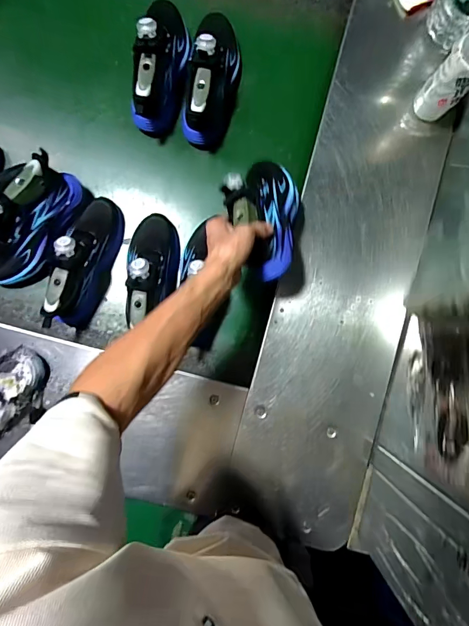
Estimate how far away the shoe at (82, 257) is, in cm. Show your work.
Edges: (103, 197), (65, 324)
Real span across the line of sight: about 22.7 cm
Apparent span = sqrt((103 - 65)^2 + (324 - 197)^2) = 133 px
Focal length: about 390 px
Distance from the camera = focal length * real span / apparent span = 390 * 22.7 / 133 = 66.6 cm
